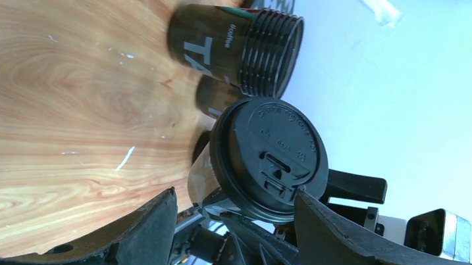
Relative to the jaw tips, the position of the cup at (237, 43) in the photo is higher.
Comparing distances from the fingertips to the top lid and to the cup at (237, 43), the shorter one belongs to the top lid.
